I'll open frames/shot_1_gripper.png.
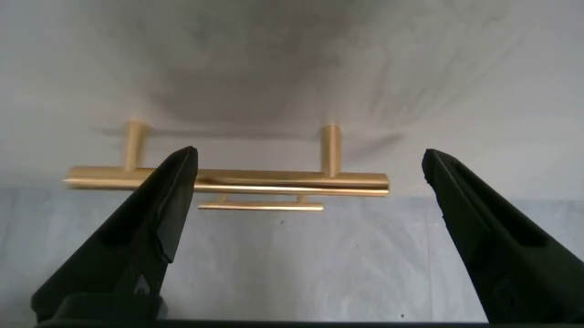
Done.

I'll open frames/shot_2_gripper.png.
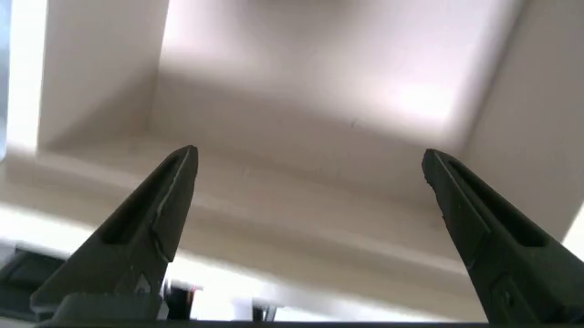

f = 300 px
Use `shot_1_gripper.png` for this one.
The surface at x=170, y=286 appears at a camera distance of 49.6 centimetres.
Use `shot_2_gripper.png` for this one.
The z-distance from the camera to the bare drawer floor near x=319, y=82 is 30.0 centimetres.
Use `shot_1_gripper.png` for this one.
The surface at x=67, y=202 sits 52.8 centimetres from the camera.
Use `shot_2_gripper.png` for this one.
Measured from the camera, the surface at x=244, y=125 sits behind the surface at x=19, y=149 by 11.6 centimetres.
